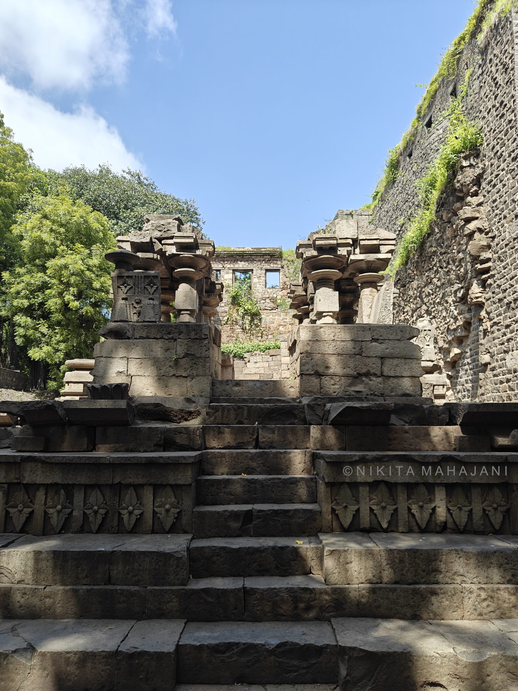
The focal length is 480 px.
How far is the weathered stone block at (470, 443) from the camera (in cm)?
441.6
